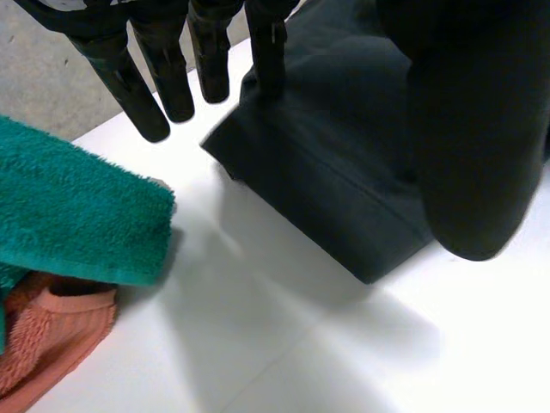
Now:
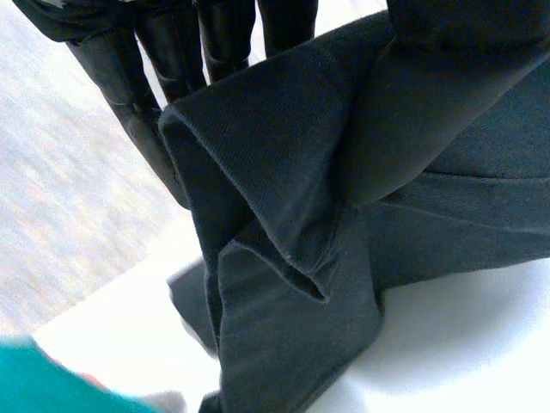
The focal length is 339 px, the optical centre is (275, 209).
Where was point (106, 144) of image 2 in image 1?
out of view
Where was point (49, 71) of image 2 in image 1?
out of view
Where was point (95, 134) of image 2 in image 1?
out of view
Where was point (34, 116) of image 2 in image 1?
out of view
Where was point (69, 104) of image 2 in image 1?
out of view
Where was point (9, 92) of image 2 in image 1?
out of view
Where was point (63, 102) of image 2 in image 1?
out of view
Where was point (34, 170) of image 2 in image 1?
out of view
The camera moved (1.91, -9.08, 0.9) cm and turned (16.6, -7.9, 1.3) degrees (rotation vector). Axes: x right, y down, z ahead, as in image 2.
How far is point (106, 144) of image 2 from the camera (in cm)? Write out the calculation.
Match in image 1: out of view, so can't triangulate
Depth ≈ 55.4 cm
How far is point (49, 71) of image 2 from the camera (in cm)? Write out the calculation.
Match in image 1: out of view, so can't triangulate
Depth ≈ 50.5 cm
